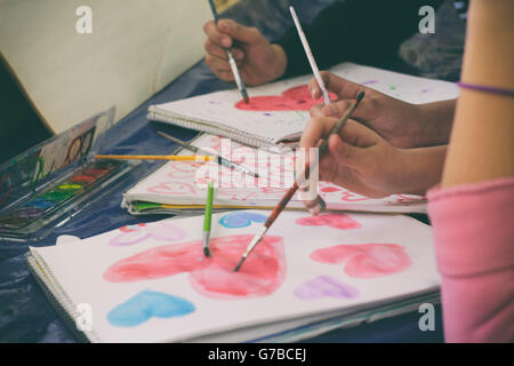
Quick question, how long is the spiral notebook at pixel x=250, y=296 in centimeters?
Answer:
27.7cm
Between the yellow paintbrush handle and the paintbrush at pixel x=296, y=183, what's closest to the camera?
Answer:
the paintbrush
